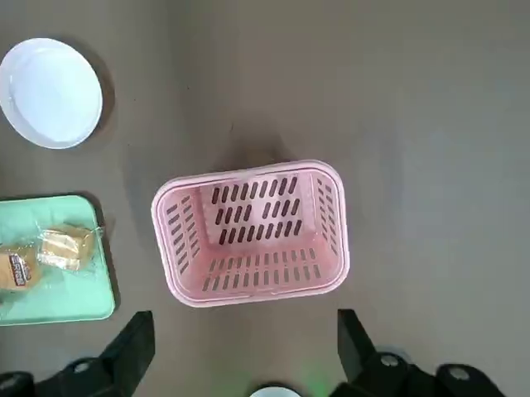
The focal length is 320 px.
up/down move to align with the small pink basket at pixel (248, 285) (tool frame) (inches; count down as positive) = 4.9
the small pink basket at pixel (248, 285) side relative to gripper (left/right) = left
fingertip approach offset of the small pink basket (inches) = 13.7
